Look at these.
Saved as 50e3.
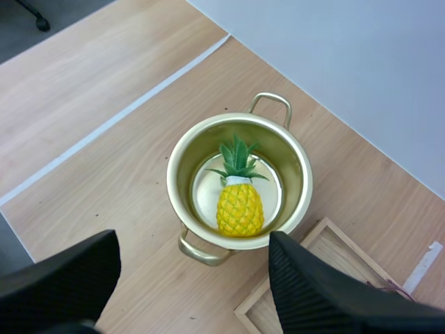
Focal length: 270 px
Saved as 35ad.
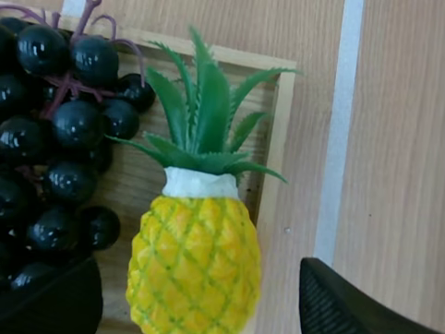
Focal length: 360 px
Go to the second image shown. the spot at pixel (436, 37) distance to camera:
0.218 meters.
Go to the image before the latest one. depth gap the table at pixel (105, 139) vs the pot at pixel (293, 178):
0.069 meters.
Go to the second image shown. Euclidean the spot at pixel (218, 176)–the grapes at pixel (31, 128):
0.078 meters.
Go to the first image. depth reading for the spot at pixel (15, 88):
0.431 meters.
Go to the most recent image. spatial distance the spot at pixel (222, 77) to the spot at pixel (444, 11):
0.176 meters.
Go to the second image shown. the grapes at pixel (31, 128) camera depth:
0.148 meters.
